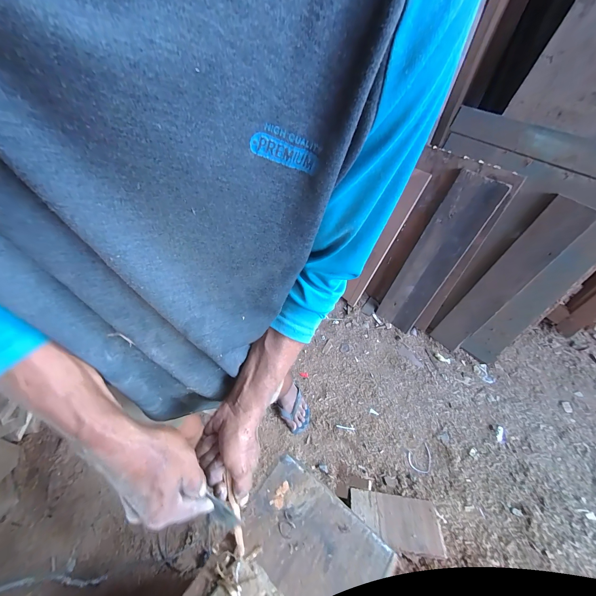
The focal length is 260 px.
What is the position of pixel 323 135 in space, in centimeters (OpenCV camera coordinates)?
(1.5, -9.4, 15.3)

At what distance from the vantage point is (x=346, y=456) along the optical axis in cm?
100.7

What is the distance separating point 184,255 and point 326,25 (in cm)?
16.1

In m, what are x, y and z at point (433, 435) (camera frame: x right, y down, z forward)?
(0.536, 0.542, 1.044)

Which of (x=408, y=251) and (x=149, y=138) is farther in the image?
(x=408, y=251)

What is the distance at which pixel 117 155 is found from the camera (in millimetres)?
135

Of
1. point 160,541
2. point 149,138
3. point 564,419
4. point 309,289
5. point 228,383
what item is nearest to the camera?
point 149,138

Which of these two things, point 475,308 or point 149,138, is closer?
point 149,138

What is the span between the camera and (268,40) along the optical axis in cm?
11.8

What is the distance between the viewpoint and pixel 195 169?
148mm

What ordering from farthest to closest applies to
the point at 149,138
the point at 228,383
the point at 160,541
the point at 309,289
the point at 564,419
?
the point at 564,419 → the point at 160,541 → the point at 228,383 → the point at 309,289 → the point at 149,138

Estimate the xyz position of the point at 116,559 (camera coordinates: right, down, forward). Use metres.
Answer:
(-0.600, 0.865, 0.873)

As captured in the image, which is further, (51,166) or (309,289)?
(309,289)

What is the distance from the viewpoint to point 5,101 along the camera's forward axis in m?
0.111

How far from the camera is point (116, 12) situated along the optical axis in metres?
0.095

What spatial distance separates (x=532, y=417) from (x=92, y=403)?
1.466 metres

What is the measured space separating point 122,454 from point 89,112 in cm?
27.4

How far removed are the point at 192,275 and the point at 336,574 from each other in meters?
0.439

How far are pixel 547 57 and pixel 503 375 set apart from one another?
1.164m

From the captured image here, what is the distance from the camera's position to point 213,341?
276mm

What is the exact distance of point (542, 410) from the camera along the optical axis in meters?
1.086

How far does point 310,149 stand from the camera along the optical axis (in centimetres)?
16.1

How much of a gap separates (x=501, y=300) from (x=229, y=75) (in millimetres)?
1311
